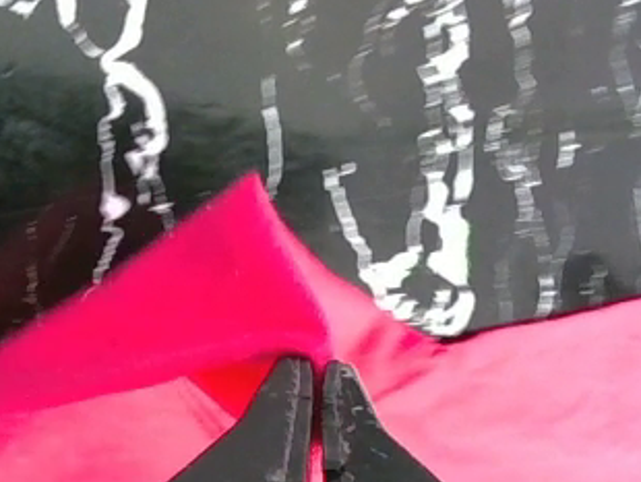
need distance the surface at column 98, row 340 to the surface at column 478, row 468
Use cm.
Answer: Around 17.9 cm.
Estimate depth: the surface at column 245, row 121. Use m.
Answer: Around 0.261 m.
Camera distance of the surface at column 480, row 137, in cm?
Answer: Around 32.8 cm.
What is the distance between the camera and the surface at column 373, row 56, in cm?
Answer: Around 29.3 cm.
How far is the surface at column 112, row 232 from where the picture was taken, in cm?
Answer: Around 23.6 cm.
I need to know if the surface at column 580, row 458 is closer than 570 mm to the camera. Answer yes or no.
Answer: Yes.
